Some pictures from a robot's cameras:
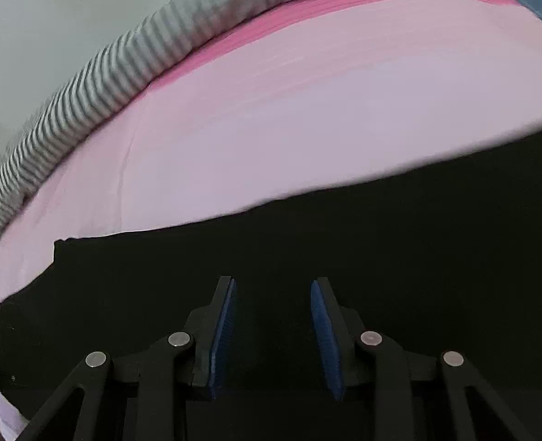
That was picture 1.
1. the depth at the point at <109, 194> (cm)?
29.8
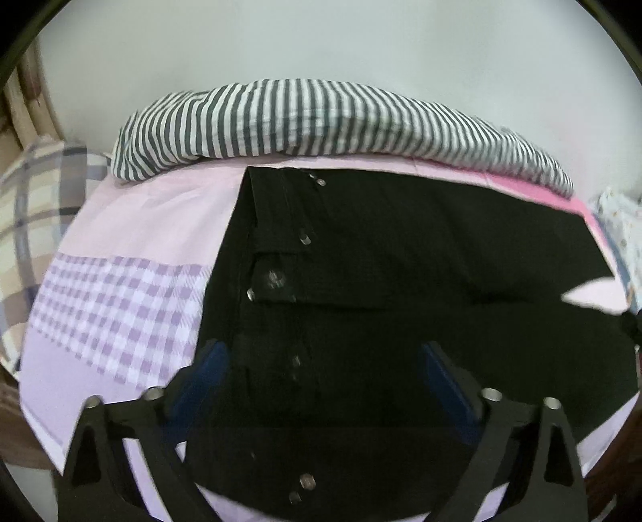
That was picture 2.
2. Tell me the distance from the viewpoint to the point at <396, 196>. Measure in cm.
29.0
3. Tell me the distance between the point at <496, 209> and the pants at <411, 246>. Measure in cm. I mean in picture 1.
6.3
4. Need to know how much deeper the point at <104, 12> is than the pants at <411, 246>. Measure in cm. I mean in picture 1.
19.6
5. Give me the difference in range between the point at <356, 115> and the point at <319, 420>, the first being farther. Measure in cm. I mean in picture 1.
8.3
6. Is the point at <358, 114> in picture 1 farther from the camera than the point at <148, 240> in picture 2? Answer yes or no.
no
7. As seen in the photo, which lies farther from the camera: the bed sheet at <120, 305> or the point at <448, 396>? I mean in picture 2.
bed sheet at <120, 305>
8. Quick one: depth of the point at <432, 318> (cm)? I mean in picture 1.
12.7
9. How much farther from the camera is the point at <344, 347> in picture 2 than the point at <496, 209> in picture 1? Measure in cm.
6.4
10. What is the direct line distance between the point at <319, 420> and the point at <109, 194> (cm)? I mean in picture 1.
31.2
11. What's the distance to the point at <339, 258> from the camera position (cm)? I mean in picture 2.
23.0
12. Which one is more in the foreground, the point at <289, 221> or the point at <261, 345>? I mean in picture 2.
point at <261, 345>
